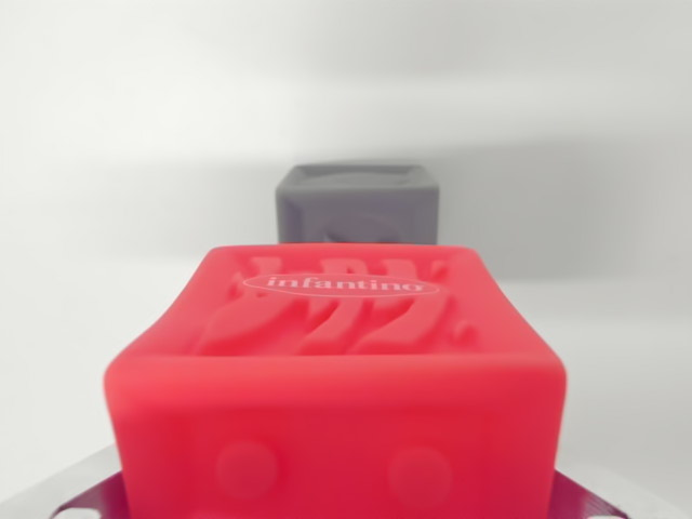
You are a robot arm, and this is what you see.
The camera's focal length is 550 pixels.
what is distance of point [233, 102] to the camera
0.218 meters
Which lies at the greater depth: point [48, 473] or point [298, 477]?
point [48, 473]
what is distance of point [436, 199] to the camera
0.178 meters
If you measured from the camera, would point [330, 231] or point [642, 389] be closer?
point [330, 231]
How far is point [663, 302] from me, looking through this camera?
0.238 meters
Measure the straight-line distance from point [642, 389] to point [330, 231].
0.169 meters
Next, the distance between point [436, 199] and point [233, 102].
0.095 meters
